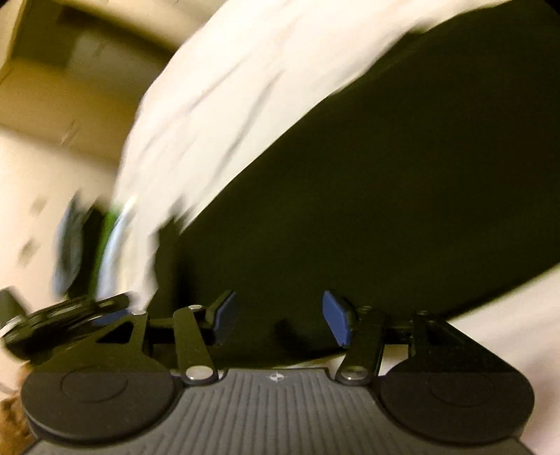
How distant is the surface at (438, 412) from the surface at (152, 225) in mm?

635

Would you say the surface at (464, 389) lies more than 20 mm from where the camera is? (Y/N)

Y

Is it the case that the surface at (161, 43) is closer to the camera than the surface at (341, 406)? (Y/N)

N

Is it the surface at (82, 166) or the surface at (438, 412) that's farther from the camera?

surface at (82, 166)

